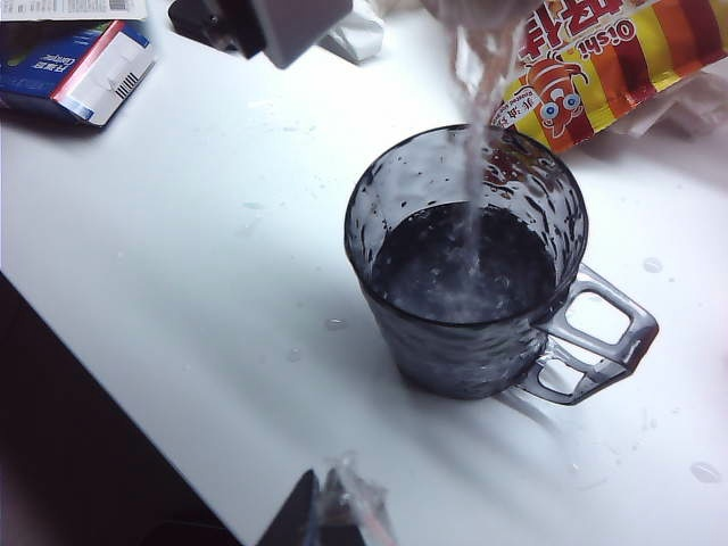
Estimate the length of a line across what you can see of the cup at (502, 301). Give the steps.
Real span ≈ 12.4 cm
Opposite edges: (409, 139), (560, 402)
Apparent span = sqrt((560 - 409)^2 + (402 - 139)^2) = 303 px
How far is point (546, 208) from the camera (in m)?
0.192
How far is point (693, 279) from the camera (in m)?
0.244
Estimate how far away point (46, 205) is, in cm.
33.1
